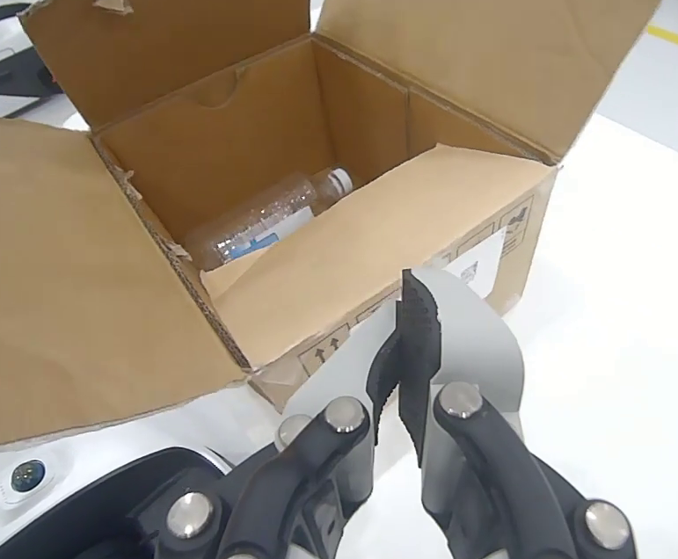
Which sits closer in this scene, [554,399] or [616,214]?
[554,399]

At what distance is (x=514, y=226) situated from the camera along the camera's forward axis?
27.1 cm

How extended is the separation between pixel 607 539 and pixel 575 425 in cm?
30.5

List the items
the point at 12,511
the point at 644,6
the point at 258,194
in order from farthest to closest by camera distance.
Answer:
the point at 12,511 > the point at 258,194 > the point at 644,6

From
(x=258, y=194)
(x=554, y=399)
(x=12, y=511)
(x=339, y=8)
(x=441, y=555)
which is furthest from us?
(x=12, y=511)

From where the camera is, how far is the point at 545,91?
0.262 metres

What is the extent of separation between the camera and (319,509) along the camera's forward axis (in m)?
0.075

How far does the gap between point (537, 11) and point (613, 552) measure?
0.318m

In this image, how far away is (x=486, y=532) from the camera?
6.5 centimetres

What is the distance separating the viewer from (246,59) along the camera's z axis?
0.409 metres

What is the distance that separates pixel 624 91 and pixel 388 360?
201.6cm

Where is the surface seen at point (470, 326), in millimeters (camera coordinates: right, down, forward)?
(30, 12, 98)

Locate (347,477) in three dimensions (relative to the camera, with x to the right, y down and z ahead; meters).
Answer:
(0.001, 0.040, 0.081)

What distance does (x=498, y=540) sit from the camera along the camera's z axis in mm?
61

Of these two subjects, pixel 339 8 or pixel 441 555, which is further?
pixel 339 8

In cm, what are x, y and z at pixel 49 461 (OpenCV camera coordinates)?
(-43.0, 27.3, 65.4)

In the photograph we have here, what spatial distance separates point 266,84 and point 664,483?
0.491 meters

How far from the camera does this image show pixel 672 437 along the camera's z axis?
288 mm

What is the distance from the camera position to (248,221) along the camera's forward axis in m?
0.473

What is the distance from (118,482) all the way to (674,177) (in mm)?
872

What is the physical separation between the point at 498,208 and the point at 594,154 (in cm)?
35.5

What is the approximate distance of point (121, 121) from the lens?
1.256 feet
